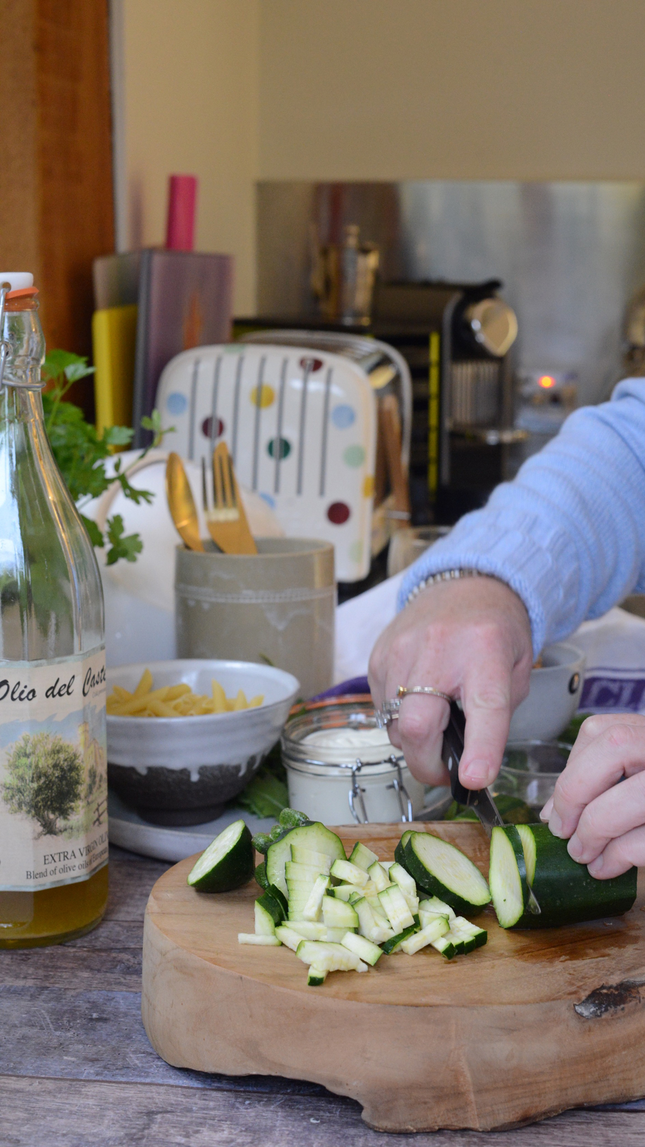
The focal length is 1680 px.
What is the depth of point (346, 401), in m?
1.984
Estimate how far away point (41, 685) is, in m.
0.964
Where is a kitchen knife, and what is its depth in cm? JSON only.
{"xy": [464, 793], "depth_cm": 106.4}
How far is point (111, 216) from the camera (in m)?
2.224
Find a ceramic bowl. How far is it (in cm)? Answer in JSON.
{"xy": [195, 745], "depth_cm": 107.3}
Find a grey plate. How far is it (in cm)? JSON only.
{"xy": [171, 838], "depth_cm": 109.7}
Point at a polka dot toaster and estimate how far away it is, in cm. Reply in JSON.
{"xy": [285, 435], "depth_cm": 201.1}
